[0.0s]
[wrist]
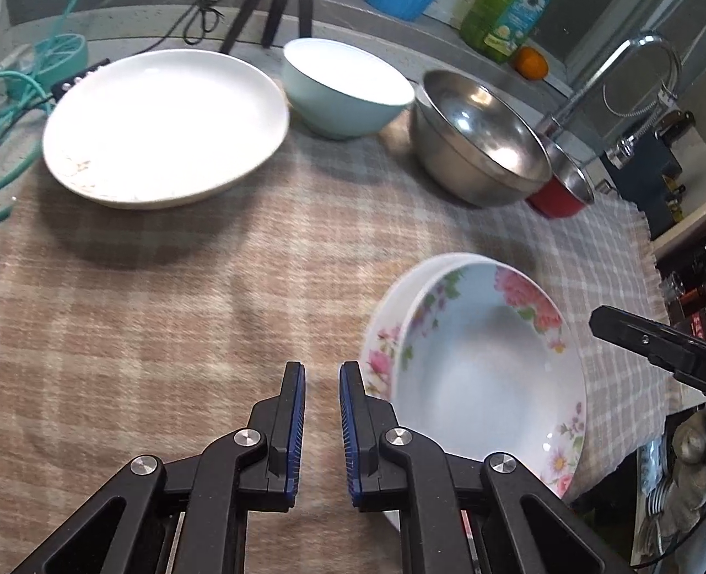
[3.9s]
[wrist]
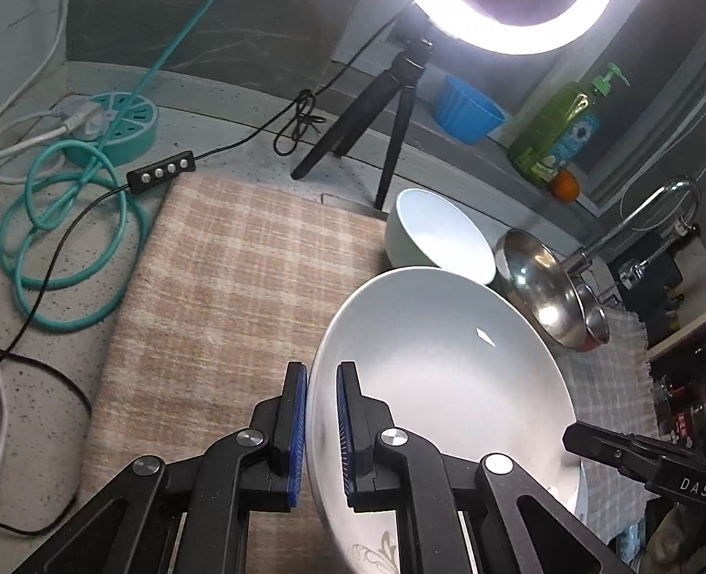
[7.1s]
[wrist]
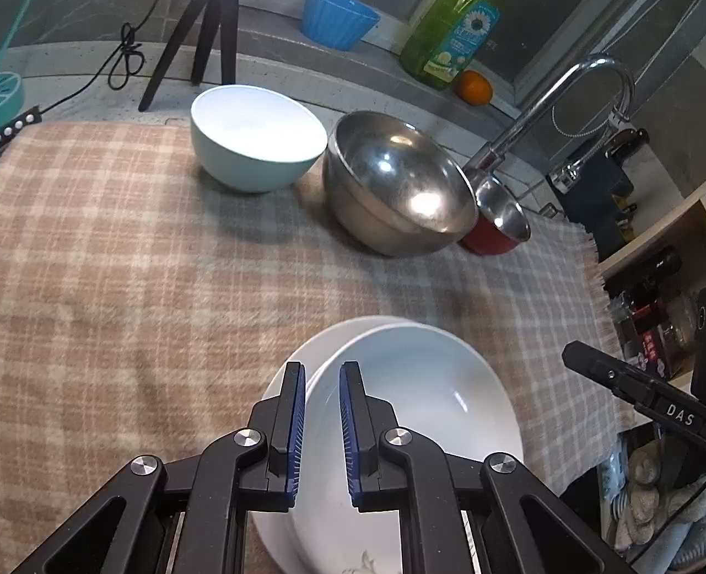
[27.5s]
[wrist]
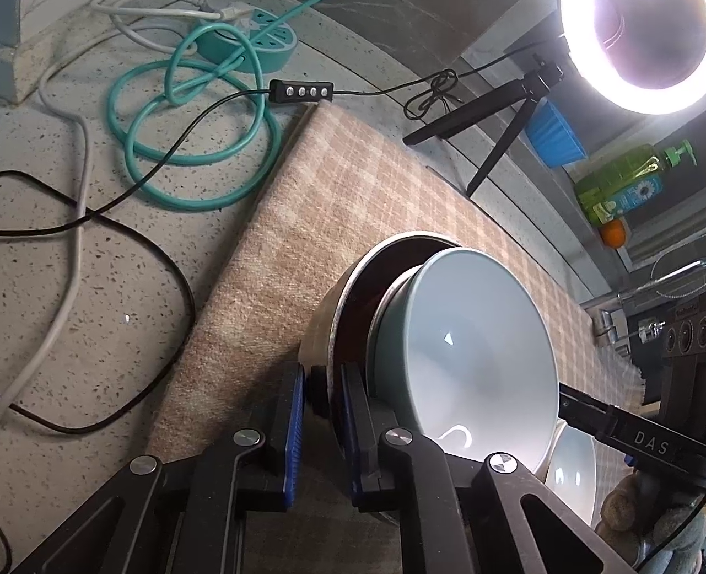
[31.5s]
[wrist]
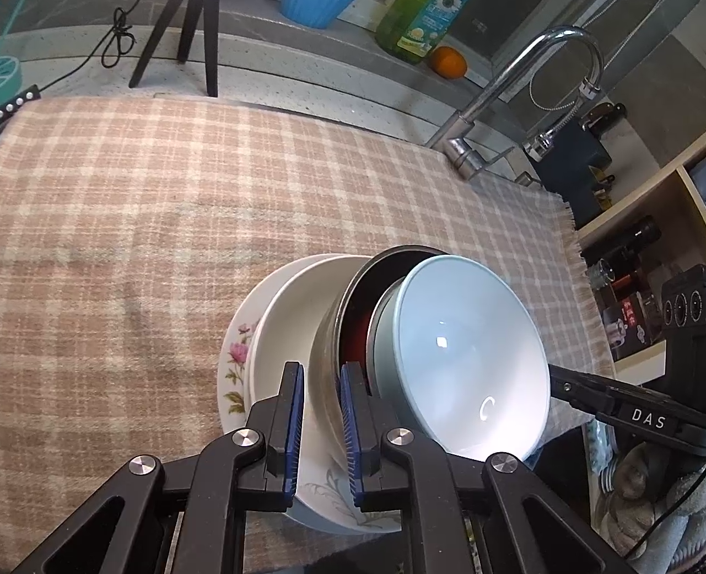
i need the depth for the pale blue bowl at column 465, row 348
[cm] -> About 16.9 centimeters from the camera.
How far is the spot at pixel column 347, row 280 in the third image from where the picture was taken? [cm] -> Its depth is about 27.1 centimeters.
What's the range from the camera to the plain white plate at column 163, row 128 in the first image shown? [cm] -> It's 20.8 centimeters away.
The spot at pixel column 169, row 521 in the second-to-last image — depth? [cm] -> The depth is 5.7 centimeters.
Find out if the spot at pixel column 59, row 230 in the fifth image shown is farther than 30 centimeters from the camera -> No
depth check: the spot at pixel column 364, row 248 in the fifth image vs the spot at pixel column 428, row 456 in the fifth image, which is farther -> The spot at pixel column 364, row 248 in the fifth image, by depth.
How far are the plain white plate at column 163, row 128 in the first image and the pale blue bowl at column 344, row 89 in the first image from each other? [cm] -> Roughly 14.0 centimeters.
